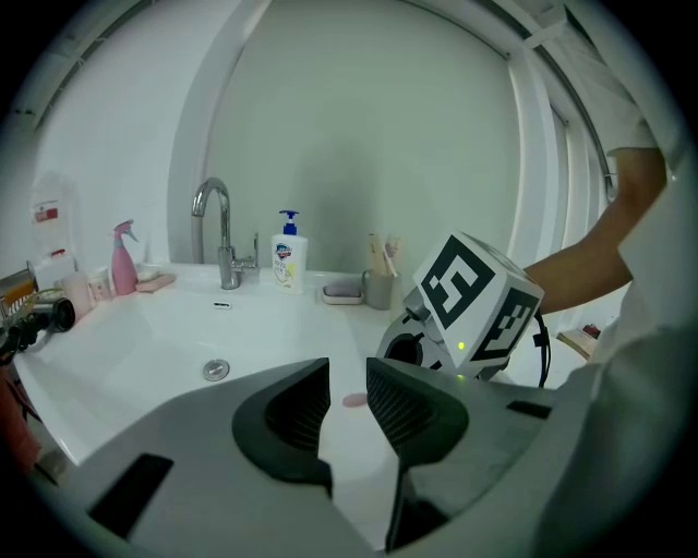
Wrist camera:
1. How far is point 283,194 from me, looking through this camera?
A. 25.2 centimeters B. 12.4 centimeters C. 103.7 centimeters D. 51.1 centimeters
D
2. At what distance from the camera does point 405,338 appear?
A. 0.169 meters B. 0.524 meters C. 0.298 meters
A
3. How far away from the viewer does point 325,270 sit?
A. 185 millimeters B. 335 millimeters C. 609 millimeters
C
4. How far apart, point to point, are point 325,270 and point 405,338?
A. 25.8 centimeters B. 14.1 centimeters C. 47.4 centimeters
C
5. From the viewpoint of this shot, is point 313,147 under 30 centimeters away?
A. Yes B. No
B
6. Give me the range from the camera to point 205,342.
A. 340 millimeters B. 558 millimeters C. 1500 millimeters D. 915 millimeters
A
